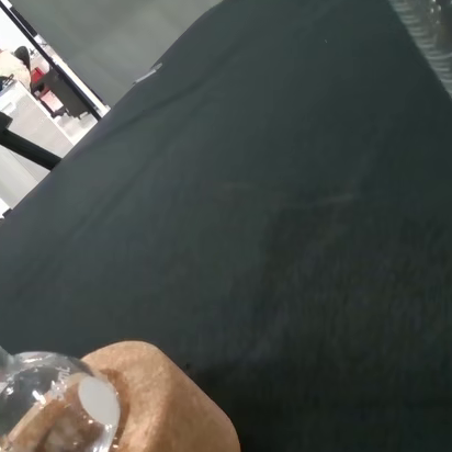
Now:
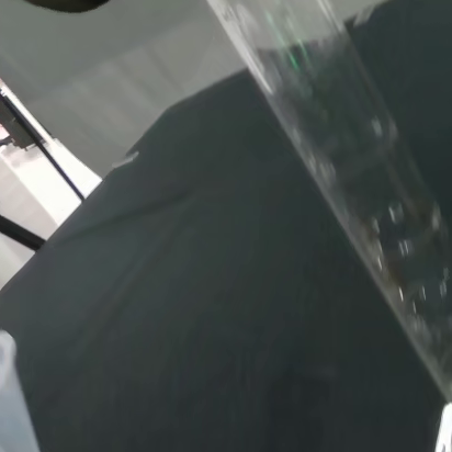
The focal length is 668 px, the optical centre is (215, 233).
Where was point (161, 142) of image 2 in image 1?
[186, 47]
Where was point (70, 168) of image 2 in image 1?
hidden
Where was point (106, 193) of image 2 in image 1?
[127, 104]
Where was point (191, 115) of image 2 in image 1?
[218, 17]
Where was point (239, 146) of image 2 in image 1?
[265, 25]
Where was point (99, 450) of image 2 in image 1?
[78, 332]
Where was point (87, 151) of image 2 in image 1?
hidden
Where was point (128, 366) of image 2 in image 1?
[122, 248]
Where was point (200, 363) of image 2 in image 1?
[198, 228]
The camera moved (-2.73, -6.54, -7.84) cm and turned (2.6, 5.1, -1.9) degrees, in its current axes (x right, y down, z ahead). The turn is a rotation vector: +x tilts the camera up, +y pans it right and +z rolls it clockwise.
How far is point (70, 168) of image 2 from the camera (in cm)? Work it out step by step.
Same point in image 1: hidden, so can't triangulate
Depth by eye ≈ 411.5 cm
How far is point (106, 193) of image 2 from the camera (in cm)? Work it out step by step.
Same point in image 1: (127, 104)
Lens distortion: small
Corrected for the turn = (127, 104) rotated by (-2.6, -5.1, 1.9) degrees = (70, 130)
Disparity in y = 130 - 193 = -63 px
Pixels from centre = 130 - 233 = -103 px
Depth = (focal length · move down - pixels from centre · move ahead) / disparity = (668 · (-6.54) - (-103) · (-7.84)) / (-63) = (-4368.72 - 807.52) / (-63) = -5176.24 / (-63) = 82.2 cm
